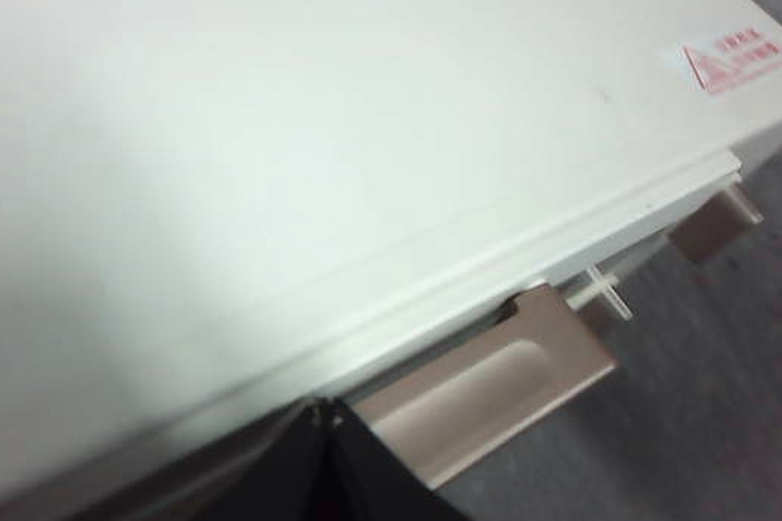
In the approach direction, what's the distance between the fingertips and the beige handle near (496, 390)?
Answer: Around 29 mm.
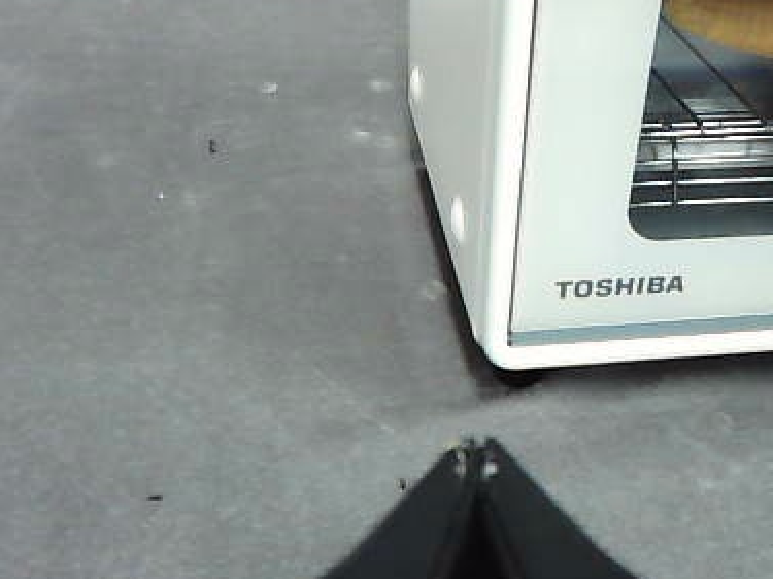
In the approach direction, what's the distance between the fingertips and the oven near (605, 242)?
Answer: Around 157 mm.
